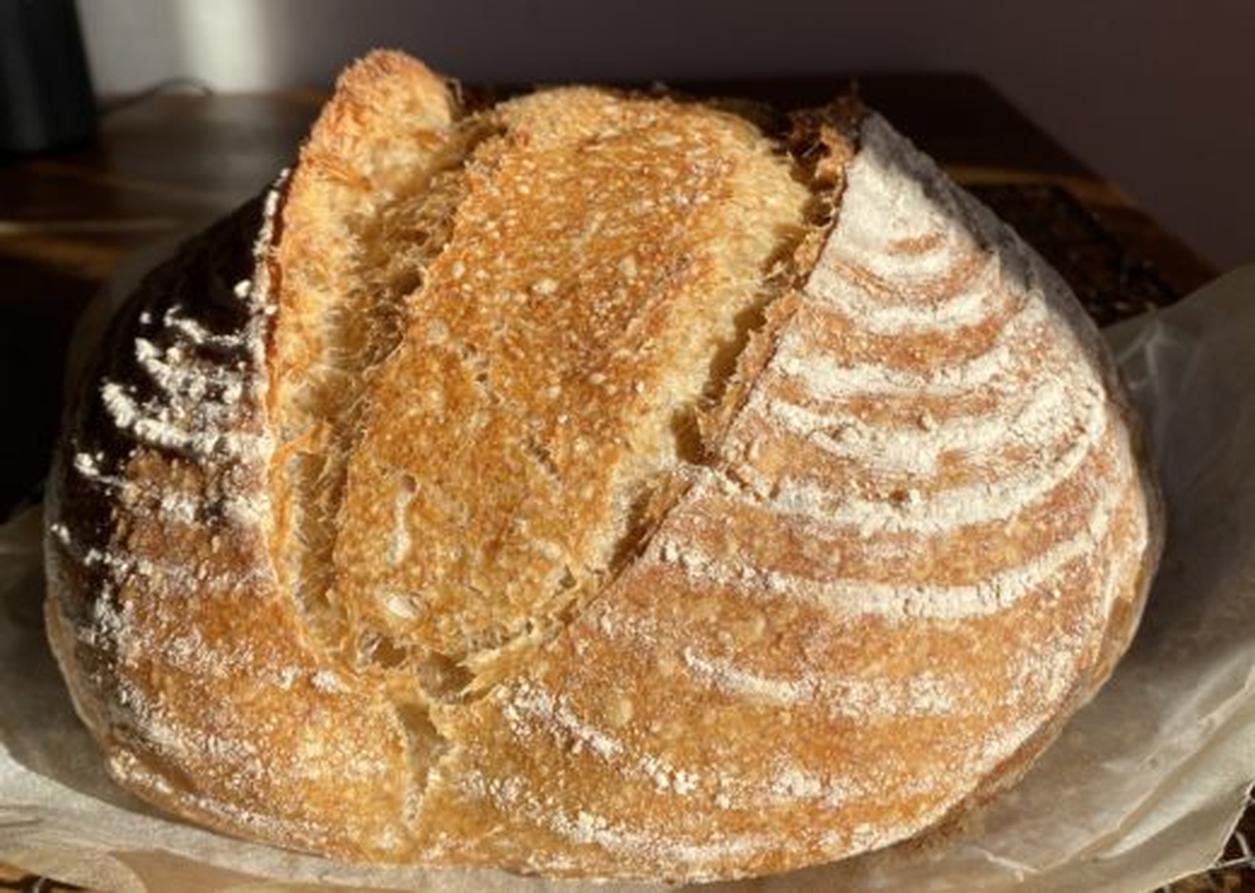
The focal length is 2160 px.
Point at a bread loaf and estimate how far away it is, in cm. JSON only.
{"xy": [597, 498], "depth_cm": 43.5}
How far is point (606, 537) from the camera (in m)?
0.435
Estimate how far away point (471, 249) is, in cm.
46.5
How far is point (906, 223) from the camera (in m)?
0.480
